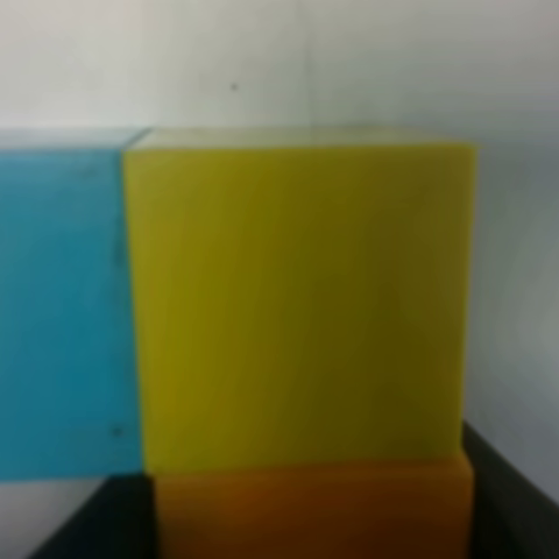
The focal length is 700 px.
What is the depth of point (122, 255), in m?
0.084
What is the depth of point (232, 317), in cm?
8.3
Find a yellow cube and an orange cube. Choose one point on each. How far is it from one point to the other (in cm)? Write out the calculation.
Yellow cube: pixel (296, 303), depth ≈ 8.3 cm
Orange cube: pixel (313, 507), depth ≈ 8.8 cm
Difference across the image ≈ 2.6 cm
Depth difference = 8.8 - 8.3 = 0.5 cm
Distance = sqrt(difference across the image^2 + depth difference^2) = sqrt(2.6^2 + 0.5^2) = 2.6 cm
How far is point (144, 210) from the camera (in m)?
0.079
